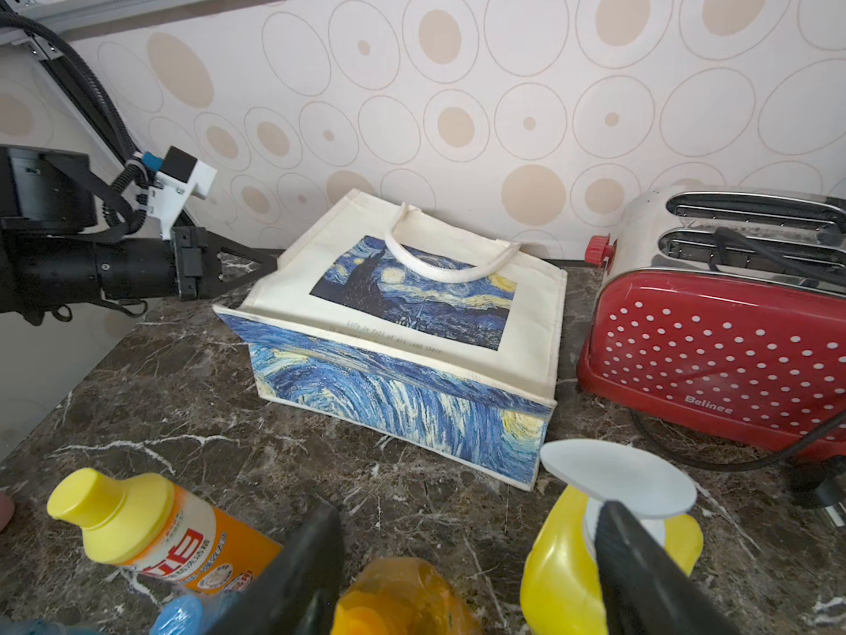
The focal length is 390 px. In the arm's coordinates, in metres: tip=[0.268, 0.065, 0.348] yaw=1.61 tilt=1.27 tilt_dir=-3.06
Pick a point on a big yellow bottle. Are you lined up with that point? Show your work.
Big yellow bottle: at (563, 571)
Where the gripper would land if lowered straight down: below the image
Offset right in the image ≈ 0.027 m
Offset up in the image ≈ 0.020 m
Image right, in the arm's axes = (cos(yaw), sin(yaw)) = (cos(1.61), sin(1.61)) = (-0.039, 0.999)
Image up, in the arm's axes = (-sin(yaw), cos(yaw)) = (-0.999, -0.039)
Move = offset right × image right + offset up × image up = 0.027 × (-0.039, 0.999) + 0.020 × (-0.999, -0.039) = (-0.021, 0.026) m
New position = tip + move = (0.268, 0.065) + (-0.021, 0.026) = (0.247, 0.091) m
Length of the move = √((-0.021)² + 0.026²) = 0.033 m
Lined up (within 0.02 m)? 0.033 ≥ 0.02, so no
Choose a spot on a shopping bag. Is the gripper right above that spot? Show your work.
Shopping bag: at (414, 319)
Where the gripper would land if lowered straight down: below the image
Offset right in the image ≈ -0.097 m
Offset up in the image ≈ 0.273 m
Image right, in the arm's axes = (cos(yaw), sin(yaw)) = (cos(1.61), sin(1.61)) = (-0.039, 0.999)
Image up, in the arm's axes = (-sin(yaw), cos(yaw)) = (-0.999, -0.039)
Move = offset right × image right + offset up × image up = -0.097 × (-0.039, 0.999) + 0.273 × (-0.999, -0.039) = (-0.269, -0.108) m
New position = tip + move = (0.268, 0.065) + (-0.269, -0.108) = (-0.001, -0.043) m
Length of the move = √((-0.269)² + (-0.108)²) = 0.290 m
Lined up (within 0.02 m)? 0.290 ≥ 0.02, so no
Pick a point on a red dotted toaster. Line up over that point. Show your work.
Red dotted toaster: at (744, 349)
Where the gripper would land if lowered straight down: below the image
Offset right in the image ≈ 0.211 m
Offset up in the image ≈ 0.185 m
Image right, in the arm's axes = (cos(yaw), sin(yaw)) = (cos(1.61), sin(1.61)) = (-0.039, 0.999)
Image up, in the arm's axes = (-sin(yaw), cos(yaw)) = (-0.999, -0.039)
Move = offset right × image right + offset up × image up = 0.211 × (-0.039, 0.999) + 0.185 × (-0.999, -0.039) = (-0.193, 0.204) m
New position = tip + move = (0.268, 0.065) + (-0.193, 0.204) = (0.075, 0.269) m
Length of the move = √((-0.193)² + 0.204²) = 0.281 m
Lined up before moving (within 0.02 m)? 0.281 ≥ 0.02, so no
